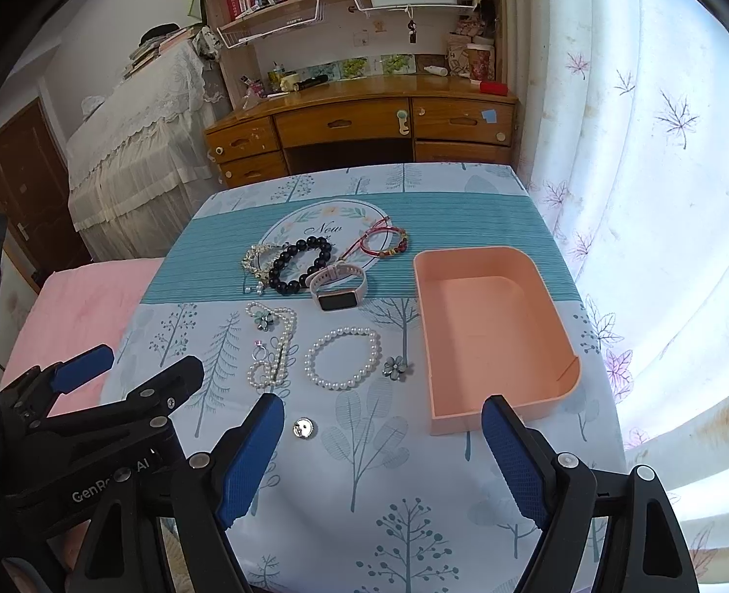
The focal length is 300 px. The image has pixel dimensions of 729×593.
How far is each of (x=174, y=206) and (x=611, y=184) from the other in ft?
5.365

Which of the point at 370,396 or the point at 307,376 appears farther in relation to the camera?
the point at 307,376

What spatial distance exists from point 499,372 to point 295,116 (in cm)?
108.0

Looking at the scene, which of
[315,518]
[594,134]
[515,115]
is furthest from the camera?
[515,115]

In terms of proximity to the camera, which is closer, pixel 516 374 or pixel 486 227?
pixel 516 374

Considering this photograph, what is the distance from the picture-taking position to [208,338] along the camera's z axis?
1.134 ft

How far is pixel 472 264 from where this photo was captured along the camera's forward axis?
321 millimetres

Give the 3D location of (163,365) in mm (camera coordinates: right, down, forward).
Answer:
(-272, 86, 329)

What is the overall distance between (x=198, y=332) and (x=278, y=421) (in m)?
0.312

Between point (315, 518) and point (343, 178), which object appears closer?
point (315, 518)

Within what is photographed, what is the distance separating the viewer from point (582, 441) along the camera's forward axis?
0.634ft

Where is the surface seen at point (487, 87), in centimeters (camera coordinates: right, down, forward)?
(37.9, -69.2, 73.7)

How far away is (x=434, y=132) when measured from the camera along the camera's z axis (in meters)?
0.894

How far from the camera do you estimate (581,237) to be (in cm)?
50.4

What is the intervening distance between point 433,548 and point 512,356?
0.193 m

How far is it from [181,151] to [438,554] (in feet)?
4.965

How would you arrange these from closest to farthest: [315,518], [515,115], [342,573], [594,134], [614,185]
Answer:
[342,573]
[315,518]
[614,185]
[594,134]
[515,115]

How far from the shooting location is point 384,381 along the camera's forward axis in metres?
0.273

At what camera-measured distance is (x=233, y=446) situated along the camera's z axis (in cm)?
7.7

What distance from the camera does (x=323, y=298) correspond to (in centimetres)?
32.7

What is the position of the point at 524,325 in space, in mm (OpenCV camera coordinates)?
(168, 28, 284)

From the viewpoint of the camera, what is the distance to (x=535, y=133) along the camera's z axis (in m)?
0.597

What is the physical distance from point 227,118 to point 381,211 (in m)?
1.094
